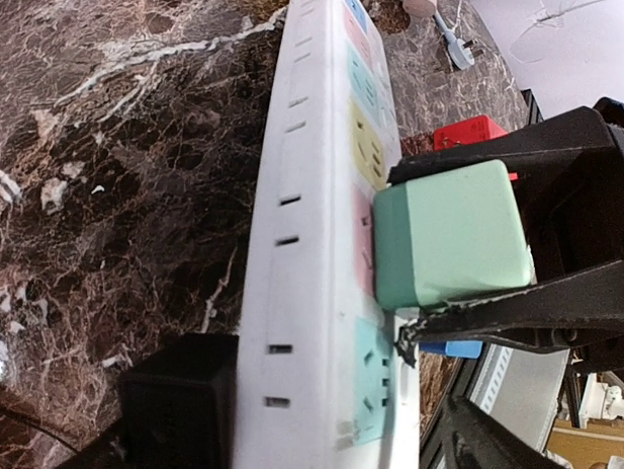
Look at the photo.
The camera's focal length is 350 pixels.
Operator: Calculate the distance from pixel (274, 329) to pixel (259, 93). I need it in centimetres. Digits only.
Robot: 16.3
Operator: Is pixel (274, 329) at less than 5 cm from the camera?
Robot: no
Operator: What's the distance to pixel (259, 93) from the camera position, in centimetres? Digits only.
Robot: 19.8
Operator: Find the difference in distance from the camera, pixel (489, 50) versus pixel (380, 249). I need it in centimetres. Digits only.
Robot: 35.1
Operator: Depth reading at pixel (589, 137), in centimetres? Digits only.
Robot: 9.1
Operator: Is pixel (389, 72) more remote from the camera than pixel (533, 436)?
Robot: no
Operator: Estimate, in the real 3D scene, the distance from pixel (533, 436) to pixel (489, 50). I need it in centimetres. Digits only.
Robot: 67.6
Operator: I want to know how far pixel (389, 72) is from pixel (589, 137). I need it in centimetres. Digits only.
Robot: 21.7
